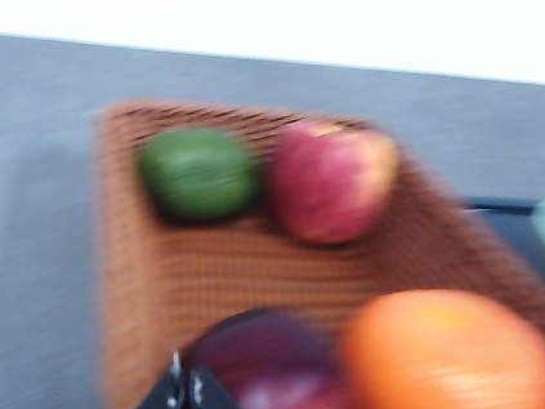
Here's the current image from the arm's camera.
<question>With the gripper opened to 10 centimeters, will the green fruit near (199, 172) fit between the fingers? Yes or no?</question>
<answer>Yes.</answer>
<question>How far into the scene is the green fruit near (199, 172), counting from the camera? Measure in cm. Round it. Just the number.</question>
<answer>34</answer>
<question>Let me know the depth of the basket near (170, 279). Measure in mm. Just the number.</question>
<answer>320</answer>
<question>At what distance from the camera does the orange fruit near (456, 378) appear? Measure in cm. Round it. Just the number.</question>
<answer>21</answer>
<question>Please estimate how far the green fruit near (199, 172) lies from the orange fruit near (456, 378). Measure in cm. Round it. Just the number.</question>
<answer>18</answer>
